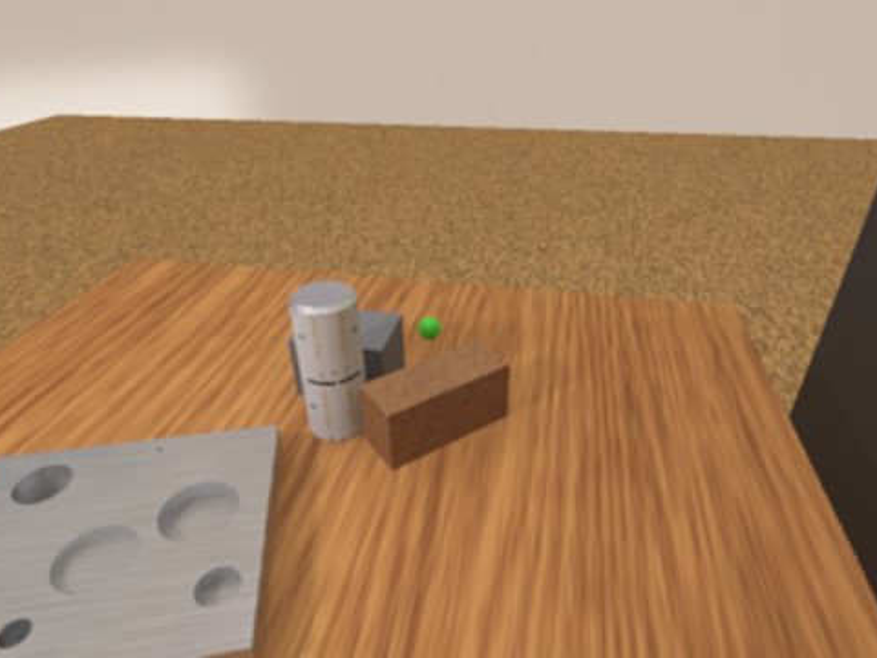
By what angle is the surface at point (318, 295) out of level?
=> 0 deg
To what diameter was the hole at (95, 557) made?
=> 5 centimetres
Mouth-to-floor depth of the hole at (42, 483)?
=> 2 centimetres
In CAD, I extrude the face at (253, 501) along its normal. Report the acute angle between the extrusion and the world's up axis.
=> 0 deg
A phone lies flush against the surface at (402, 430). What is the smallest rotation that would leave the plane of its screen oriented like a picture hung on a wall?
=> 0 deg
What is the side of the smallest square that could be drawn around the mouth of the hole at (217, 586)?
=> 3 centimetres
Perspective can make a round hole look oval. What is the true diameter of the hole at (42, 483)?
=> 4 centimetres
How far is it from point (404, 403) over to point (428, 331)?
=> 18 centimetres
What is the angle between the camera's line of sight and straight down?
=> 59 deg
